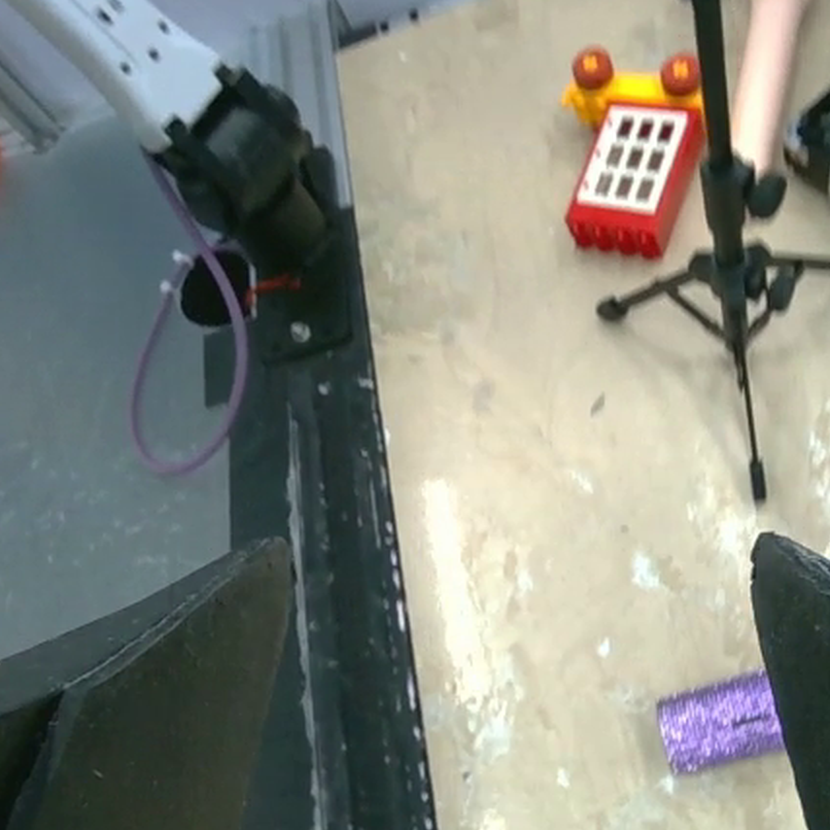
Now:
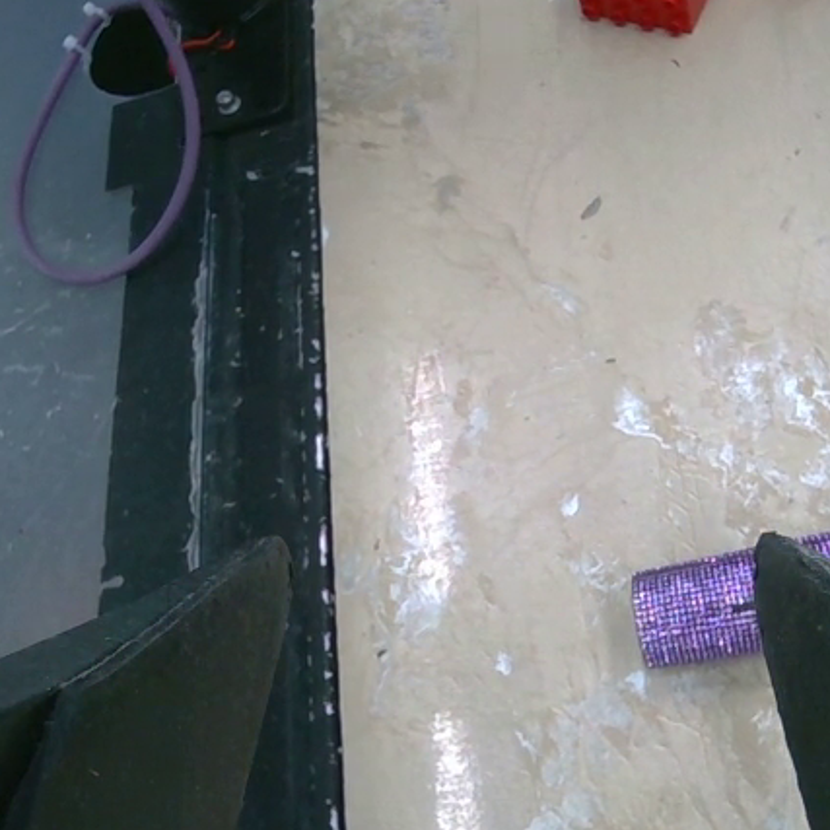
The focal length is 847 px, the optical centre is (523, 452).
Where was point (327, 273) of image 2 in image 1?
[392, 467]
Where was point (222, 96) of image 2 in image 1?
[295, 326]
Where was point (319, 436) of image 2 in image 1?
[399, 603]
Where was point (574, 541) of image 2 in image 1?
[609, 675]
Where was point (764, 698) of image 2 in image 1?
[765, 790]
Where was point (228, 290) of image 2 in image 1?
[314, 486]
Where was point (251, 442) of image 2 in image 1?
[345, 611]
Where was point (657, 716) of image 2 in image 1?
[686, 810]
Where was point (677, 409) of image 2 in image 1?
[679, 564]
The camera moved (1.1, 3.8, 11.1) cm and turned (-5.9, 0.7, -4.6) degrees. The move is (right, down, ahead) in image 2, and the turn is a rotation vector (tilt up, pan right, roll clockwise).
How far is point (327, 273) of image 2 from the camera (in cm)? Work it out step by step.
Match in image 1: (392, 467)
Lens distortion: small
Without the rotation = (392, 467) rotated by (5.9, -0.7, 4.6) degrees = (384, 369)
Shift in y = 369 − 273 = 96 px
Pixels from centre = 369 − 452 = -83 px
Depth = (focal length × move down − pixels from centre × move ahead) / shift = (847 × 3.8 − (-83) × 11.1) / 96 = (3218.6 − (-921.3)) / 96 = 4139.9 / 96 = 43.1 cm
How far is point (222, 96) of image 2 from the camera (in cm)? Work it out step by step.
Match in image 1: (295, 326)
Lens distortion: small
Without the rotation = (295, 326) rotated by (5.9, -0.7, 4.6) degrees = (293, 216)
Shift in y = 216 − 96 = 120 px
Pixels from centre = 216 − 452 = -236 px
Depth = (focal length × move down − pixels from centre × move ahead) / shift = (847 × 3.8 − (-236) × 11.1) / 120 = (3218.6 − (-2619.6)) / 120 = 5838.2 / 120 = 48.7 cm
